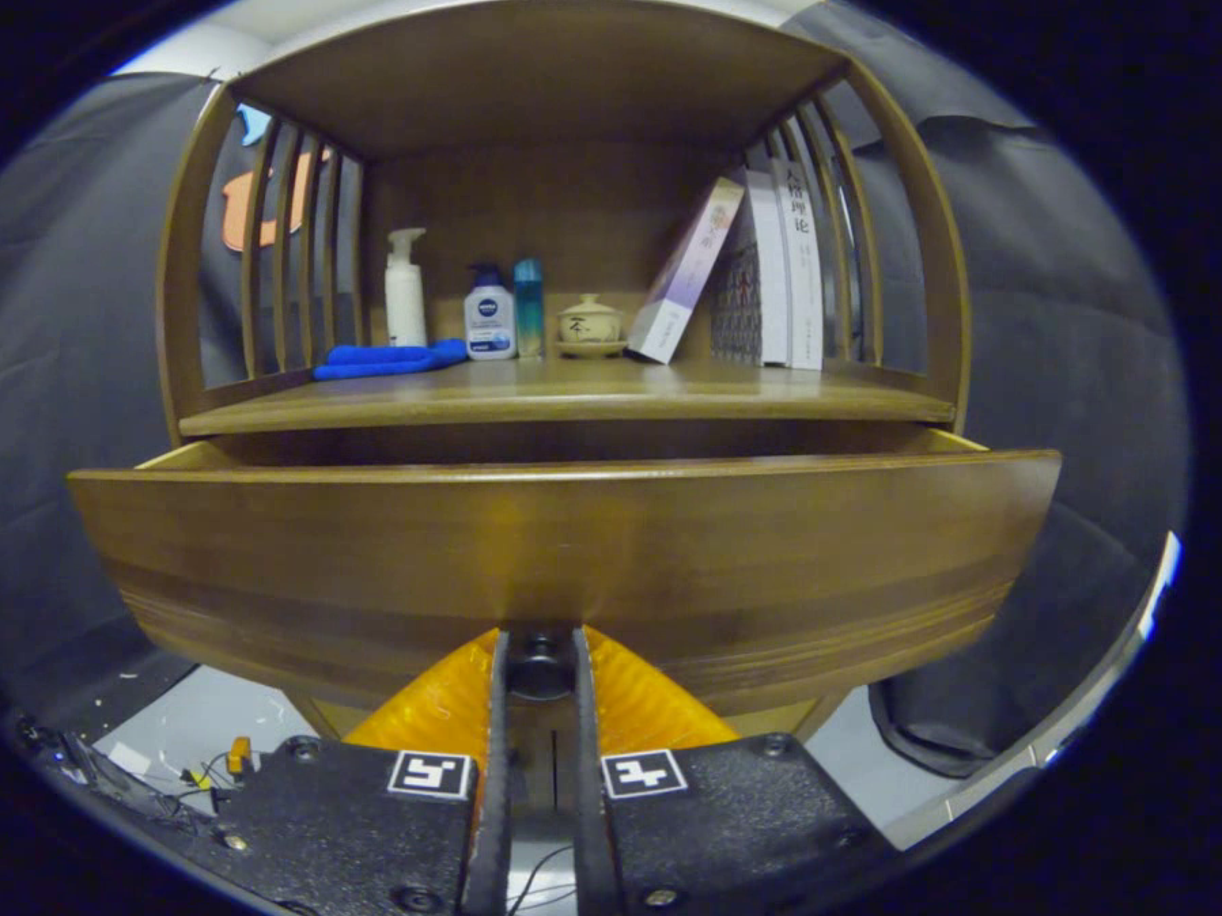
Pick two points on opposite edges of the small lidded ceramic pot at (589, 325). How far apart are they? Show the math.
True size ≈ 7.6 cm
Edges: (557, 326), (624, 326)
Size in the image = 624 - 557 = 67 px
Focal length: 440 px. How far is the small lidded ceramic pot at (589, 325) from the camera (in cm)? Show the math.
Distance from the camera = focal length · true size / size in the image = 440 · 7.6 / 67 = 49.9 cm
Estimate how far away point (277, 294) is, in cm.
34.3
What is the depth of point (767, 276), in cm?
34.2
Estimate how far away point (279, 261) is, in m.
0.333
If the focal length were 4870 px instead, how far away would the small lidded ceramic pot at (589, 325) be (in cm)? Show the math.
Distance from the camera = focal length · true size / size in the image = 4870 · 7.6 / 67 = 552.4 cm
